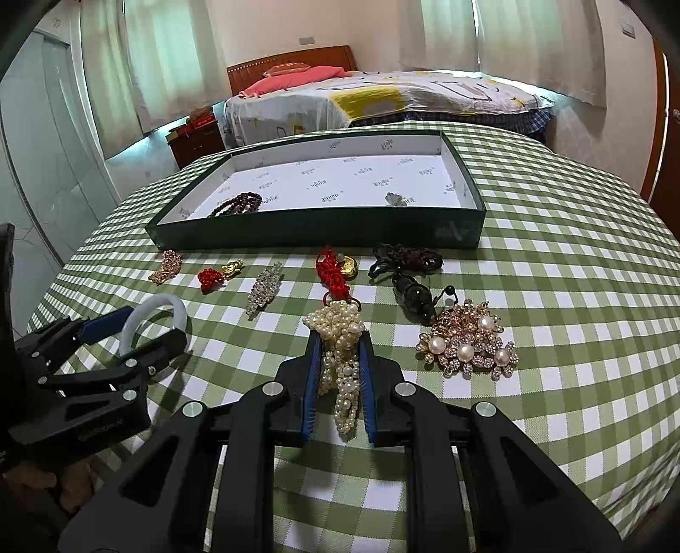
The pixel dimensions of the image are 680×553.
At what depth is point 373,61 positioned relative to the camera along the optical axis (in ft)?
6.635

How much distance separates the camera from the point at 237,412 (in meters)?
0.065

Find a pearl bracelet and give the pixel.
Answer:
[340, 336]

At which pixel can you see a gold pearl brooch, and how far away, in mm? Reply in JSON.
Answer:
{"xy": [468, 345], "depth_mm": 120}

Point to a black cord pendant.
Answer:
(407, 280)

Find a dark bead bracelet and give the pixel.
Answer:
(238, 203)

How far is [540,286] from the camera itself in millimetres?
146

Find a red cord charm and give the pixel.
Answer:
(334, 272)

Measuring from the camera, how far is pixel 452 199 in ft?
0.768

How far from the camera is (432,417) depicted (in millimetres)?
63

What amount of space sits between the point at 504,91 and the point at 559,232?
1322 millimetres

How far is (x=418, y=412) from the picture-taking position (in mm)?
65

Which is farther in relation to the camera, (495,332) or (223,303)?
(223,303)

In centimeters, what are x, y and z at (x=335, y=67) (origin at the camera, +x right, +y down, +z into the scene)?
(-3.6, -187.6, 184.1)

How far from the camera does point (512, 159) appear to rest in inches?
12.01

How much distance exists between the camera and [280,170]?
1.153 ft

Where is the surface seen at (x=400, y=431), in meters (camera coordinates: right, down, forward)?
(0.017, 0.045, 0.063)

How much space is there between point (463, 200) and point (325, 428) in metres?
0.210

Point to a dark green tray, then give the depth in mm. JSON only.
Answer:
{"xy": [315, 232], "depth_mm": 200}

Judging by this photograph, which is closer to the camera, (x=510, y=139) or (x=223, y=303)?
(x=223, y=303)

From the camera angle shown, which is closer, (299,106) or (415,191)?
(415,191)

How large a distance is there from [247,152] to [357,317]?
36.8 cm

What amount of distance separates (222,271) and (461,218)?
19.2cm
